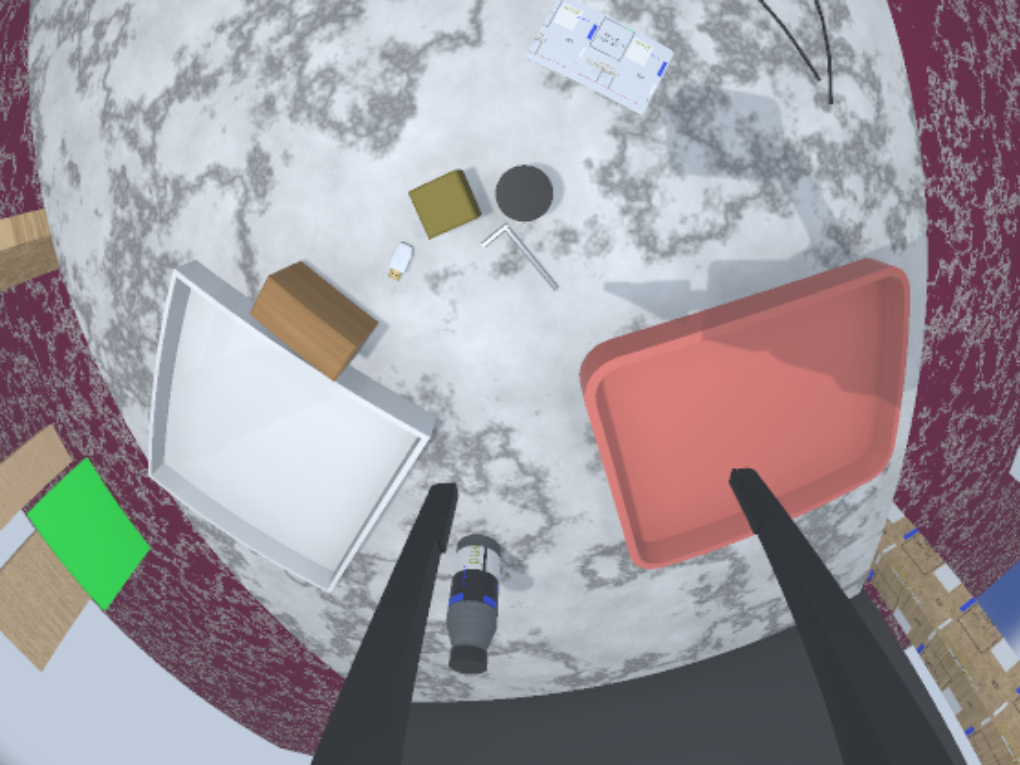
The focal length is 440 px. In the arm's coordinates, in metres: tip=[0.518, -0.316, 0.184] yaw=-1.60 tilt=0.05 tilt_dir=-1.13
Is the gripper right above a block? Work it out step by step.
Block: pixel (445, 204)
Spot straight below the gripper: (549, 275)
Error right in the image ≈ -0.061 m
Error up in the image ≈ 0.054 m
Image right, in the arm's axes = (cos(yaw), sin(yaw)) = (cos(-1.60), sin(-1.60)) = (-0.029, -1.000)
Image up, in the arm's axes = (-sin(yaw), cos(yaw)) = (1.000, -0.029)
Move = error right × image right + error up × image up = -0.061 × (-0.029, -1.000) + 0.054 × (1.000, -0.029) = (0.056, 0.059) m
Target = tip + move = (0.518, -0.316) + (0.056, 0.059) = (0.574, -0.257) m
Length of the move = √(0.056² + 0.059²) = 0.081 m
Lined up (within 0.02 m)? 0.081 ≥ 0.02, so no
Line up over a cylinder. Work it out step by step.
Cylinder: pixel (524, 193)
Spot straight below the gripper: (549, 275)
Error right in the image ≈ -0.014 m
Error up in the image ≈ 0.058 m
Image right, in the arm's axes = (cos(yaw), sin(yaw)) = (cos(-1.60), sin(-1.60)) = (-0.029, -1.000)
Image up, in the arm's axes = (-sin(yaw), cos(yaw)) = (1.000, -0.029)
Move = error right × image right + error up × image up = -0.014 × (-0.029, -1.000) + 0.058 × (1.000, -0.029) = (0.058, 0.012) m
Target = tip + move = (0.518, -0.316) + (0.058, 0.012) = (0.576, -0.304) m
Length of the move = √(0.058² + 0.012²) = 0.059 m
Lined up already (within 0.02 m)? 0.059 ≥ 0.02, so no
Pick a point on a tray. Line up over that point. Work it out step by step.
Tray: pixel (749, 407)
Spot straight below the gripper: (549, 275)
Error right in the image ≈ 0.167 m
Error up in the image ≈ -0.117 m
Image right, in the arm's axes = (cos(yaw), sin(yaw)) = (cos(-1.60), sin(-1.60)) = (-0.029, -1.000)
Image up, in the arm's axes = (-sin(yaw), cos(yaw)) = (1.000, -0.029)
Move = error right × image right + error up × image up = 0.167 × (-0.029, -1.000) + (-0.117) × (1.000, -0.029) = (-0.122, -0.164) m
Target = tip + move = (0.518, -0.316) + (-0.122, -0.164) = (0.396, -0.480) m
Length of the move = √((-0.122)² + (-0.164)²) = 0.204 m
Lined up already (within 0.02 m)? 0.204 ≥ 0.02, so no
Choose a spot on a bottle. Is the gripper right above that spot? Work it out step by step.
Bottle: pixel (473, 603)
Spot straight below the gripper: (549, 275)
Error right in the image ≈ -0.072 m
Error up in the image ≈ -0.242 m
Image right, in the arm's axes = (cos(yaw), sin(yaw)) = (cos(-1.60), sin(-1.60)) = (-0.029, -1.000)
Image up, in the arm's axes = (-sin(yaw), cos(yaw)) = (1.000, -0.029)
Move = error right × image right + error up × image up = -0.072 × (-0.029, -1.000) + (-0.242) × (1.000, -0.029) = (-0.240, 0.079) m
Target = tip + move = (0.518, -0.316) + (-0.240, 0.079) = (0.278, -0.237) m
Length of the move = √((-0.240)² + 0.079²) = 0.253 m
Lined up (within 0.02 m)? 0.253 ≥ 0.02, so no
